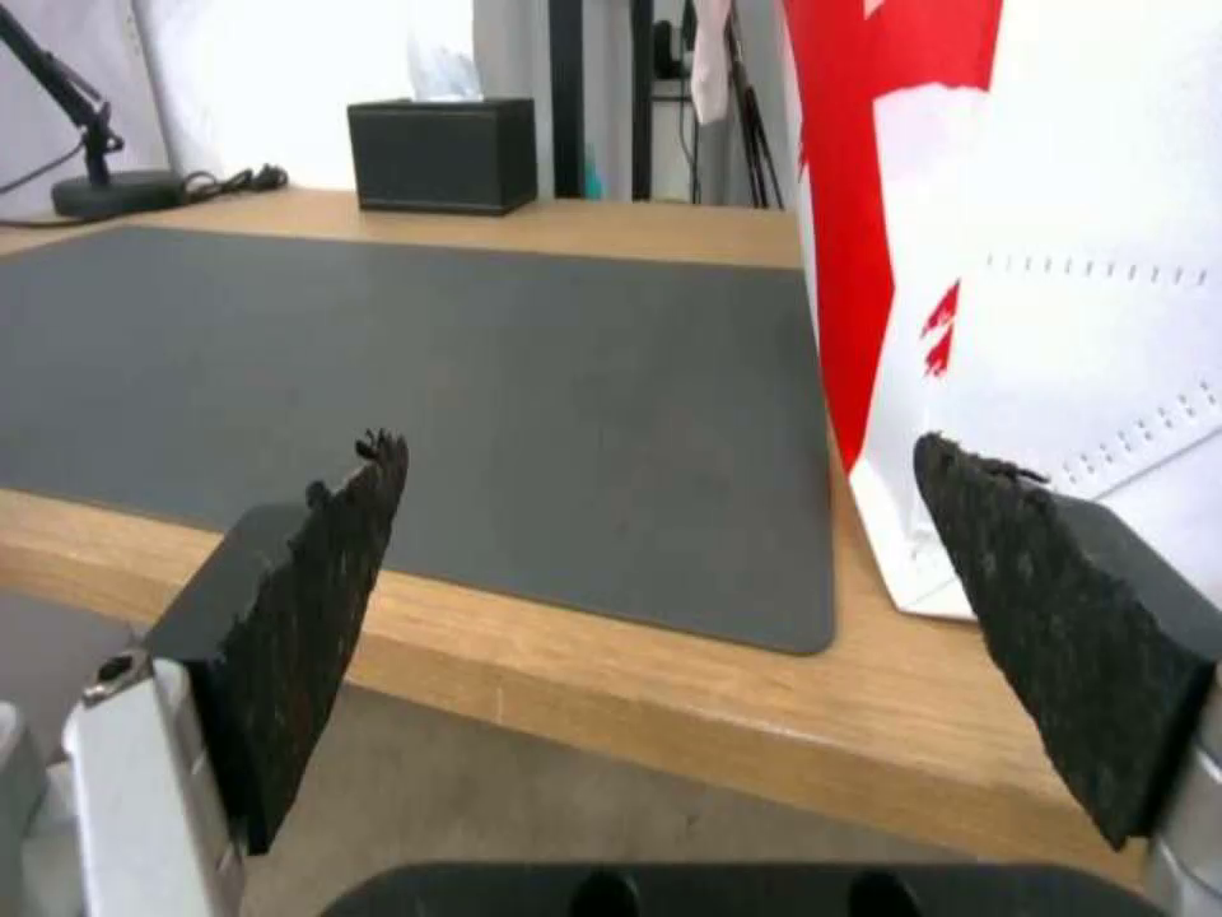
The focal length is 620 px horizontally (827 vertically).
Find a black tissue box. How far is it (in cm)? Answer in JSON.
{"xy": [443, 157], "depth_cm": 75.1}
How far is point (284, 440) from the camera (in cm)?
34.7
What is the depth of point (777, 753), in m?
0.206
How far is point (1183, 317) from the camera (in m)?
0.191
